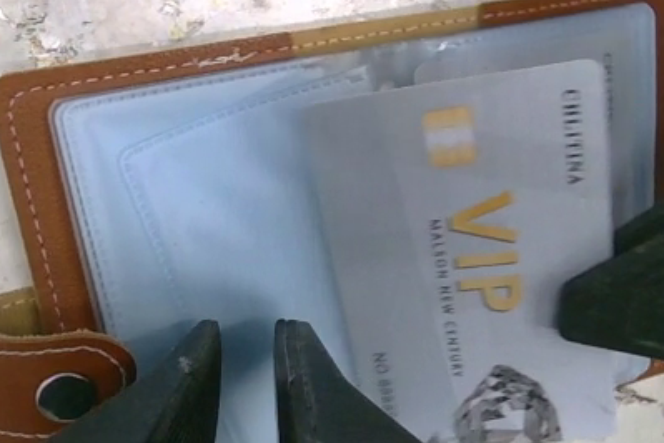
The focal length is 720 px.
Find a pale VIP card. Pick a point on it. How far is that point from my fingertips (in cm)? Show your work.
Where the fingertips would meet: pixel (246, 335), depth ≈ 14.9 cm
Pale VIP card: pixel (458, 162), depth ≈ 14.1 cm
Ahead = object depth − fingertip depth = 14.1 − 14.9 = -0.8 cm
Right of the fingertips ≈ 4.2 cm
Down from the fingertips ≈ -3.5 cm
Distance = √(ahead² + right² + down²) = √((-0.8)² + 4.2² + (-3.5)²) = 5.5 cm
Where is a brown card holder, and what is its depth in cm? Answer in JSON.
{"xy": [37, 315], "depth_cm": 14.1}
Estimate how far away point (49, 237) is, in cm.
13.9
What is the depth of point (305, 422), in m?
0.09
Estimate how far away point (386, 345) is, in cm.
15.6
